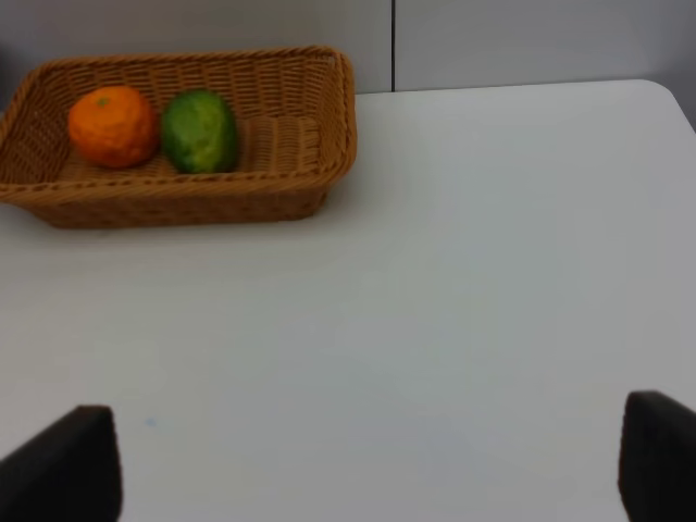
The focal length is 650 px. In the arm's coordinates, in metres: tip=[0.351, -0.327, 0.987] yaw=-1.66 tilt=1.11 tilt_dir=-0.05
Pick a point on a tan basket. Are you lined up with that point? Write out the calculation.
Tan basket: pixel (218, 201)
Going straight down, the gripper lands: below the image
Offset right in the image ≈ -0.117 m
Offset up in the image ≈ 0.308 m
Image right, in the arm's axes = (cos(yaw), sin(yaw)) = (cos(-1.66), sin(-1.66)) = (-0.089, -0.996)
Image up, in the arm's axes = (-sin(yaw), cos(yaw)) = (0.996, -0.089)
Move = offset right × image right + offset up × image up = -0.117 × (-0.089, -0.996) + 0.308 × (0.996, -0.089) = (0.317, 0.089) m
Target = tip + move = (0.351, -0.327) + (0.317, 0.089) = (0.668, -0.238) m
Length of the move = √(0.317² + 0.089²) = 0.329 m
Lined up (within 0.02 m)? 0.329 ≥ 0.02, so no
